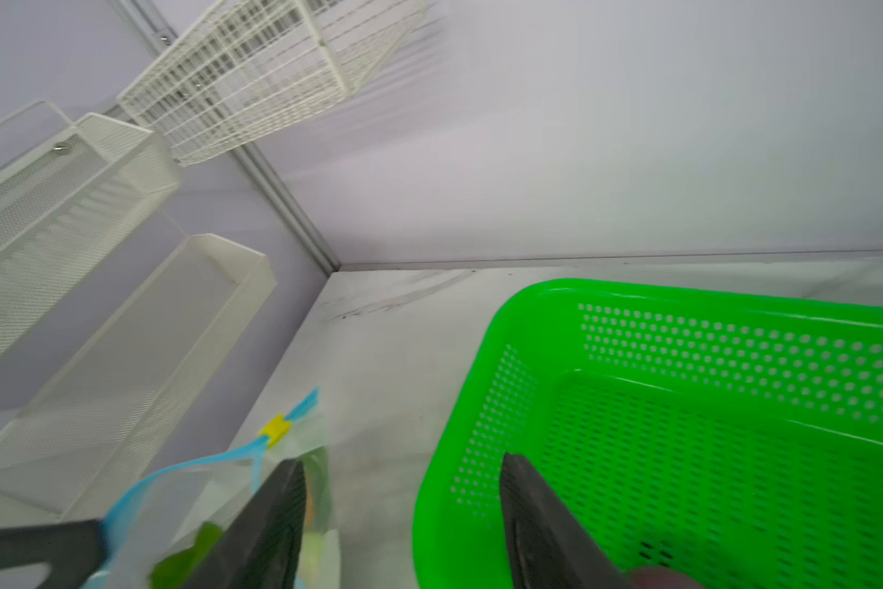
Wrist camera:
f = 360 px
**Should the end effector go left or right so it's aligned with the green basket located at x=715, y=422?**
Going by the photo, right.

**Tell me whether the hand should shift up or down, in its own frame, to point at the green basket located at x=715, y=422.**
Move the gripper down.

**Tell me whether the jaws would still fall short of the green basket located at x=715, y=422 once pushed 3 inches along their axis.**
Yes

